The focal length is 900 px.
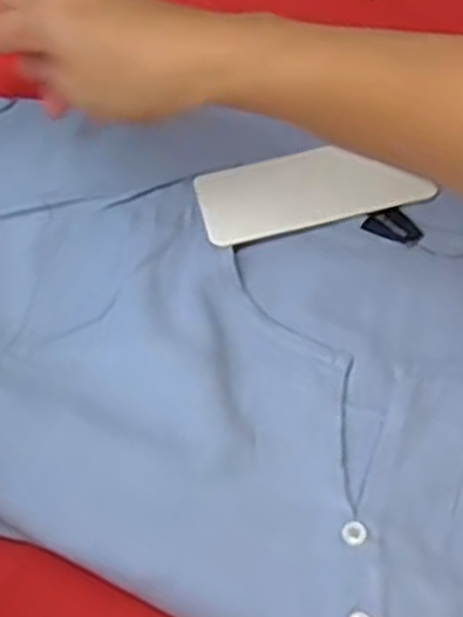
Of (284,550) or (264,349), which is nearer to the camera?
(284,550)

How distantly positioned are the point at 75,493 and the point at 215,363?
8.9 cm

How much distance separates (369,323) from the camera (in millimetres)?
441

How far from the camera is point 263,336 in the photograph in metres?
0.44

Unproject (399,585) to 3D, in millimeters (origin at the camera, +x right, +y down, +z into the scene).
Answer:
(69, 113, 383)

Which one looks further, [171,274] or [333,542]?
[171,274]

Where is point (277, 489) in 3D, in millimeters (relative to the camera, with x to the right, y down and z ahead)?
(20, 79, 403)

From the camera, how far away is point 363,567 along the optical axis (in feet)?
1.26

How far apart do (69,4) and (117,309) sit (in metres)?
0.15

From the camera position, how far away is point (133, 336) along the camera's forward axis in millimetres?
442

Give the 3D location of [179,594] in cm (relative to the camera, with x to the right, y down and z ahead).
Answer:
(-2.1, 11.7, 38.3)

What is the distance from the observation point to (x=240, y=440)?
41.4 cm

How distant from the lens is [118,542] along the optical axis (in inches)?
15.17

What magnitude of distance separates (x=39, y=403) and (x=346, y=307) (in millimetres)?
154

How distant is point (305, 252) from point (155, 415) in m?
0.11

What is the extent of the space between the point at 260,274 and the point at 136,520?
13.6 centimetres

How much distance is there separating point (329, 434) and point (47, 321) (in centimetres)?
14.7

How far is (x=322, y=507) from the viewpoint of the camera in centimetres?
40.1

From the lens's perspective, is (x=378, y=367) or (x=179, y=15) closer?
(x=179, y=15)

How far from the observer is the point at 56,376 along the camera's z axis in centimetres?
42.8

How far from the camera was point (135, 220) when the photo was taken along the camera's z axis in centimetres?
47.0
